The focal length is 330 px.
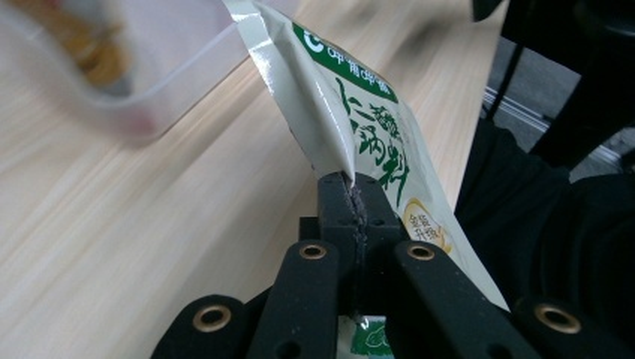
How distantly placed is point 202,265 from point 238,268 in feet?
0.066

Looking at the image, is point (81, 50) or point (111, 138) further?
point (111, 138)

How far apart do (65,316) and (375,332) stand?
0.160 m

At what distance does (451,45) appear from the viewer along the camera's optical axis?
346 mm

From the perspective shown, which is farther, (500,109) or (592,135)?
(500,109)

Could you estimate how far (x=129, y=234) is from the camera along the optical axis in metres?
0.186

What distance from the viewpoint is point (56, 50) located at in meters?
0.142

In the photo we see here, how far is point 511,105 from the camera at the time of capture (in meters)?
1.330

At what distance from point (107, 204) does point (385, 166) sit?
0.537 feet

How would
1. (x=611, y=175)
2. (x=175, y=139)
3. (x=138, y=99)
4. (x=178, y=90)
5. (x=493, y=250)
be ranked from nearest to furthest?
(x=138, y=99) → (x=178, y=90) → (x=175, y=139) → (x=493, y=250) → (x=611, y=175)

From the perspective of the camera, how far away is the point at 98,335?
159 millimetres

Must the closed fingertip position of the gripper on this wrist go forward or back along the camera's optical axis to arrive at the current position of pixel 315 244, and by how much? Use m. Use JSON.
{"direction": "back", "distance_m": 0.038}

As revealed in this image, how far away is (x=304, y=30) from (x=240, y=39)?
138 millimetres

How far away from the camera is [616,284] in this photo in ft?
0.783

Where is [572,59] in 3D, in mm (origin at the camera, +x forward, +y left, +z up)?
(1279, -1012, 480)

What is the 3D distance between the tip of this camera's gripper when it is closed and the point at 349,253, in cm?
3.4

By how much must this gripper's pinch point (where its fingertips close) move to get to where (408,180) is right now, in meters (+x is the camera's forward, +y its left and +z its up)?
(0.039, -0.033, 0.007)

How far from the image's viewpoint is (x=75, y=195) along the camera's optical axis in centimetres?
19.0

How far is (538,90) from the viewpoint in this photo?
1432 mm

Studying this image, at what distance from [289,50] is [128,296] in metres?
0.152

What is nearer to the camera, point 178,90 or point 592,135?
point 178,90

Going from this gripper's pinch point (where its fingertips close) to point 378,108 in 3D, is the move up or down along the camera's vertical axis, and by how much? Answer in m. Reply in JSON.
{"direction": "up", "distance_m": 0.040}

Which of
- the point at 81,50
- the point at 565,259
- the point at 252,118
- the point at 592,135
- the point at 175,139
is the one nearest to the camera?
the point at 81,50

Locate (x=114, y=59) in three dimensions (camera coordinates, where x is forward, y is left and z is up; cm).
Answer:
(15.8, 10.0, 5.9)

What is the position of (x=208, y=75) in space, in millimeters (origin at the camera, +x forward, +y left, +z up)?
(227, 76, 73)

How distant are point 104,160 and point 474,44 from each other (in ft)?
1.215

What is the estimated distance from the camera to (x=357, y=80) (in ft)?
0.464
